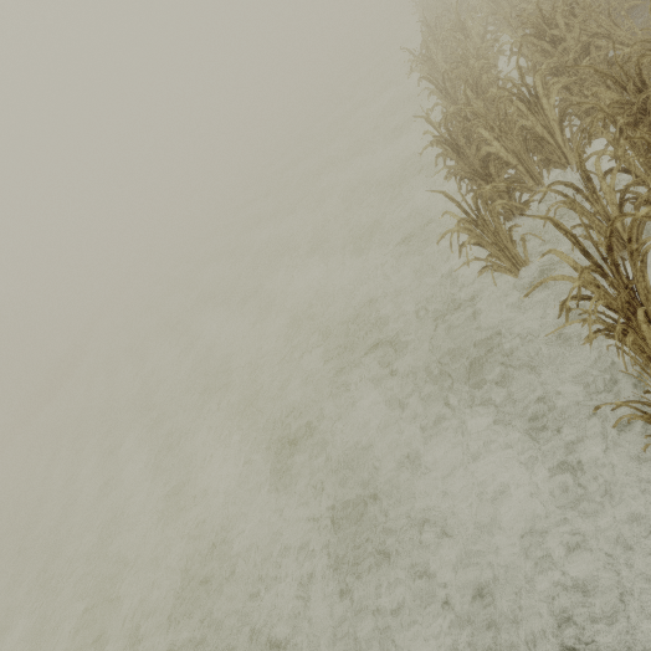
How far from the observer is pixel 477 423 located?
475 cm

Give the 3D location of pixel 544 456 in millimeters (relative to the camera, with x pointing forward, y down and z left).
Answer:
(4021, 1248, -2102)

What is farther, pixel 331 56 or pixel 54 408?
pixel 331 56

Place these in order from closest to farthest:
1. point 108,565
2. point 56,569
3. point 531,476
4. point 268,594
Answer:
point 531,476
point 268,594
point 108,565
point 56,569

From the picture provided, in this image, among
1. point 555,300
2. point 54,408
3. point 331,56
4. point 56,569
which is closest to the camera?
point 555,300

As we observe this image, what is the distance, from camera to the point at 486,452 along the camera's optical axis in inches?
176

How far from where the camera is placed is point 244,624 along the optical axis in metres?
5.57

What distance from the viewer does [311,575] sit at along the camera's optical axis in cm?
522

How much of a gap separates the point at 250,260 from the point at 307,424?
1180 cm

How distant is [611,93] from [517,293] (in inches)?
94.0

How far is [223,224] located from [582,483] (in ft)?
101

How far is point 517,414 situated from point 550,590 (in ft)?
5.24

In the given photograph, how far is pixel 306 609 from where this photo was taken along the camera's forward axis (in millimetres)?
4989

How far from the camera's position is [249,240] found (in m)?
20.3

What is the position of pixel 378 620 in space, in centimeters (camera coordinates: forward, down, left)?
(428, 301, -53)

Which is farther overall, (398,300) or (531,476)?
(398,300)

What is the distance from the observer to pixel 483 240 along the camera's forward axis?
188 inches

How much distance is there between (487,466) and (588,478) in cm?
93

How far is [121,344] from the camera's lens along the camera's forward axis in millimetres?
30117

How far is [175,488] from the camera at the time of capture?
9496mm

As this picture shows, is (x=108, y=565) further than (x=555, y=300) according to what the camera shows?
Yes

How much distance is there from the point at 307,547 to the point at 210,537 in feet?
8.83

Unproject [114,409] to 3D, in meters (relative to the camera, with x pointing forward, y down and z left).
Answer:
(19.33, 4.07, 10.40)
